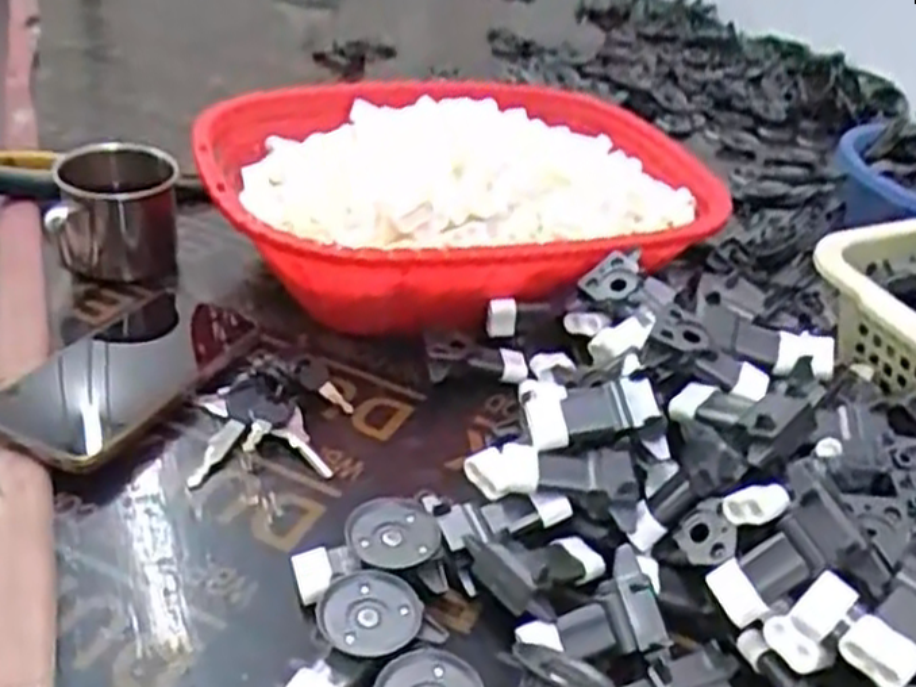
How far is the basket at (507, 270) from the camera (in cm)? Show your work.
Opposite edges: (226, 220), (720, 179)
Actual size ≈ 36.1 cm
Size in pixels = sqrt((720 - 226)^2 + (220 - 179)^2) = 496 px
Focal length ≈ 960 px
Depth = focal length * actual size / size in pixels = 960 * 36.1 / 496 = 69.9 cm
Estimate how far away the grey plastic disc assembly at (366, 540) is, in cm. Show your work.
Opposite edges: (293, 573), (437, 518)
Actual size ≈ 7.2 cm
Size in pixels = sqrt((437 - 293)^2 + (573 - 518)^2) = 154 px
Depth = focal length * actual size / size in pixels = 960 * 7.2 / 154 = 44.9 cm
